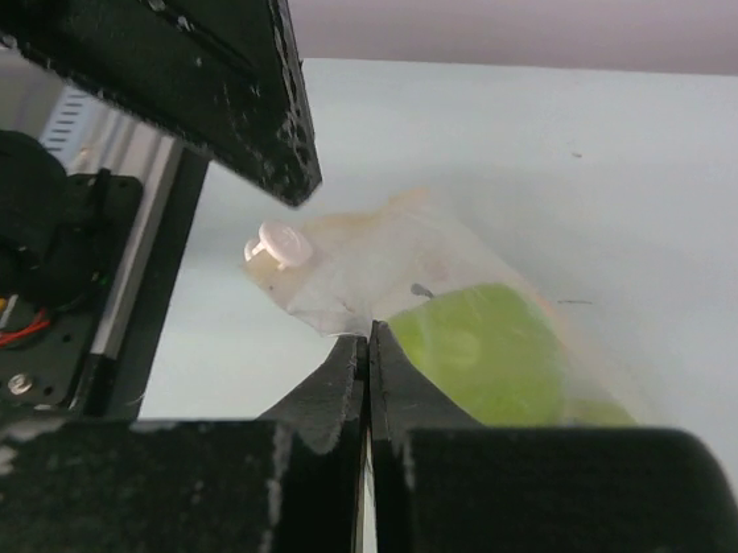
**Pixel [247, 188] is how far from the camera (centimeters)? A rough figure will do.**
45 centimeters

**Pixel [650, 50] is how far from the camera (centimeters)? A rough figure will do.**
51 centimeters

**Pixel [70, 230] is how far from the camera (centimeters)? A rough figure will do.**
39 centimeters

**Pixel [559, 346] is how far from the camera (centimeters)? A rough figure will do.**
38 centimeters

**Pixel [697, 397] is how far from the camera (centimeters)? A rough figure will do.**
36 centimeters

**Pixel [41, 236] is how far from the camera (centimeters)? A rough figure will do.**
32 centimeters

